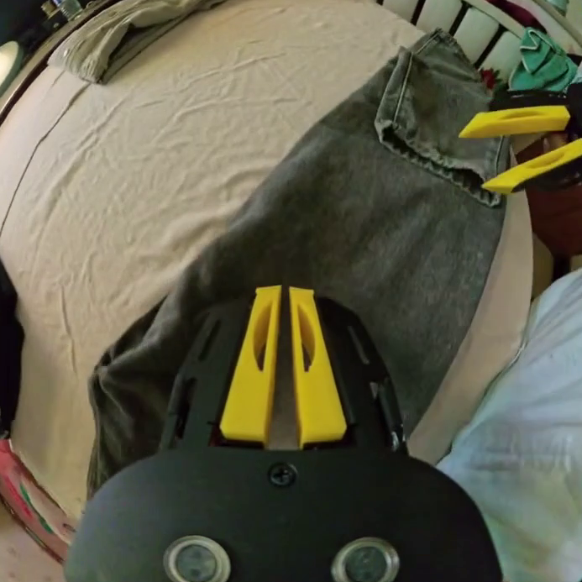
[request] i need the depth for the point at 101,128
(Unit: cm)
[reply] That's 25.8 cm.
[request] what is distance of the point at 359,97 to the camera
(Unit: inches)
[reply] Looks like 9.4 in.
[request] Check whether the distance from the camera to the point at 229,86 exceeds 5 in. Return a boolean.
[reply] True
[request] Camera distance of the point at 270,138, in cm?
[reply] It's about 25.3 cm away.
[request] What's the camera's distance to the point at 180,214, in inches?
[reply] About 9.8 in from the camera.
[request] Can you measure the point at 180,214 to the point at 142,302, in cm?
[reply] roughly 11.3 cm
